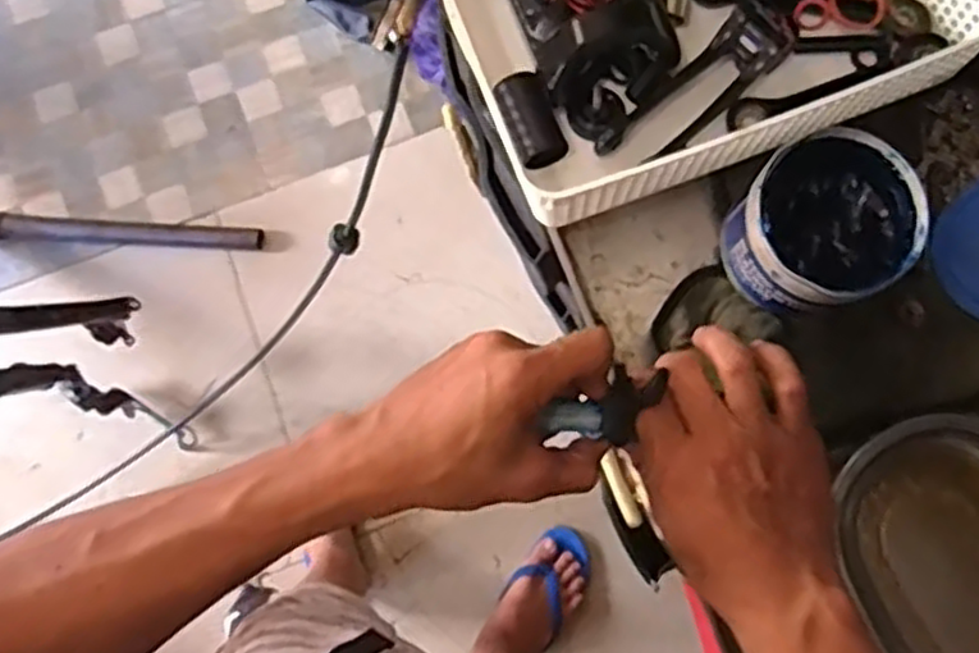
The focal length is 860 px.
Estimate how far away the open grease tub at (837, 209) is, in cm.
53.9
